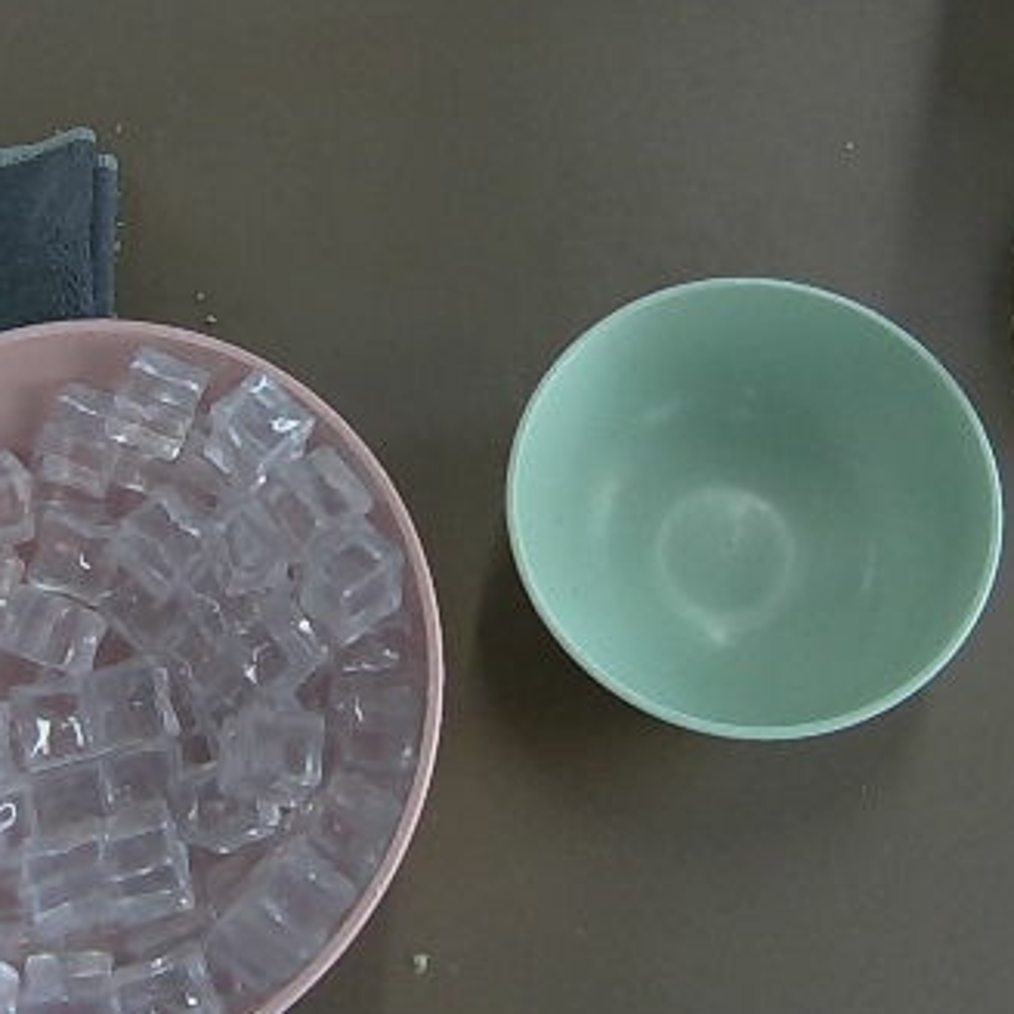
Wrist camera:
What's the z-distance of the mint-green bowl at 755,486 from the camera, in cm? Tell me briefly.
In this image, the depth of the mint-green bowl at 755,486 is roughly 44.3 centimeters.
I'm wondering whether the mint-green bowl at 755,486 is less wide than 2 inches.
no
